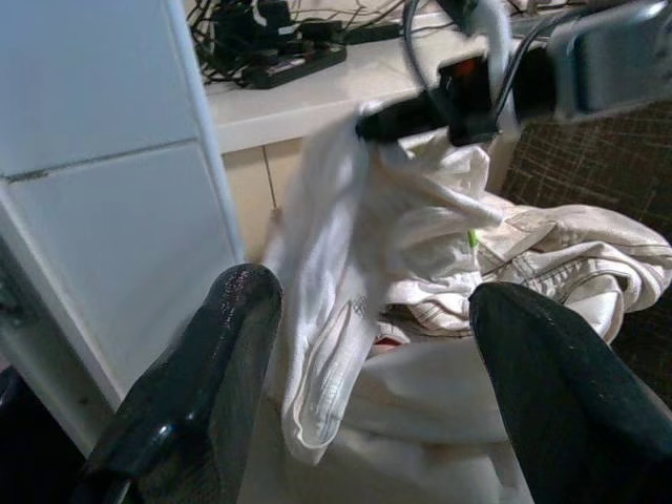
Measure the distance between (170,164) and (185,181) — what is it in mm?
17

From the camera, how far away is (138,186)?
0.30 meters

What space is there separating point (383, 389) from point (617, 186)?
43.7 cm

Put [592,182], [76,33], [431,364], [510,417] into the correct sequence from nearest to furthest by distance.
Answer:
[510,417], [76,33], [431,364], [592,182]

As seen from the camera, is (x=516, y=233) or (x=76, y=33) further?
(x=516, y=233)

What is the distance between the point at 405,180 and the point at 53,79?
0.758ft

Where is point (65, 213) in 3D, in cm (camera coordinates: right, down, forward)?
(-18.8, -2.6, 29.2)

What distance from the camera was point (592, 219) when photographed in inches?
16.90

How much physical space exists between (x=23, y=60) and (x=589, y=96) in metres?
0.31

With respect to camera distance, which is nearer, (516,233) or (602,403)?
(602,403)

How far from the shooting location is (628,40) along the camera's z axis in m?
0.22

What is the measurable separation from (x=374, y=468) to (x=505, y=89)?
31.2 cm

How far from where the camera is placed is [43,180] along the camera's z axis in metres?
0.27

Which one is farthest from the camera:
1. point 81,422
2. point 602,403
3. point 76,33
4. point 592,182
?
point 592,182

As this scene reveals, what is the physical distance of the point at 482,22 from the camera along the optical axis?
9.60 inches

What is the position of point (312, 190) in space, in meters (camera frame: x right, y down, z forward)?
(-0.021, -0.046, 0.326)

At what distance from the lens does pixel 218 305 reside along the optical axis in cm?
7.6

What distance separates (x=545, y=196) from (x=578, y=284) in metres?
0.32

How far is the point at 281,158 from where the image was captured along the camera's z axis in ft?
2.08

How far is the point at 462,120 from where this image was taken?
0.26 metres

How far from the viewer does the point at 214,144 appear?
316 mm

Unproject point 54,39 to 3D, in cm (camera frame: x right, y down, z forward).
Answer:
(-15.9, -11.8, 23.7)

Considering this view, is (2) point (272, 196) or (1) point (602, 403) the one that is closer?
(1) point (602, 403)
